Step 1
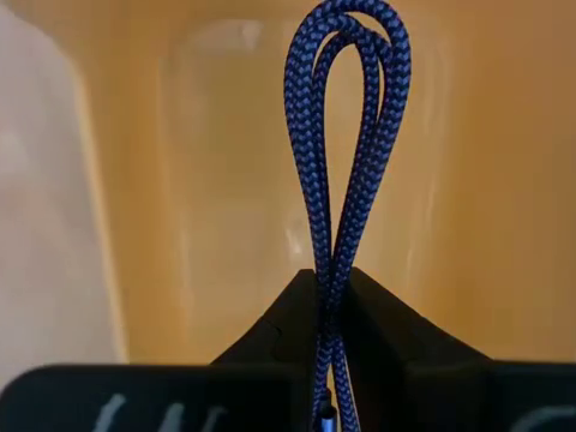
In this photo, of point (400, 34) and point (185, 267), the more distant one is point (185, 267).
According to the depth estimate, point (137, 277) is 166mm from the camera.
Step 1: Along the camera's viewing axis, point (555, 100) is 111mm out.
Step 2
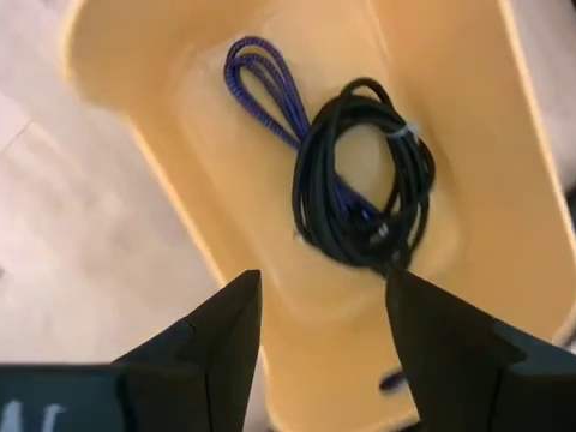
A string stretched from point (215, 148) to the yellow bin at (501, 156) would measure 138mm.
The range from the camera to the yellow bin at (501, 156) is 166mm.
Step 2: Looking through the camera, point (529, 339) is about 65mm away.
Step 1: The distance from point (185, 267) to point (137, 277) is 21mm.
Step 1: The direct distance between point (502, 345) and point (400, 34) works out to 114mm.
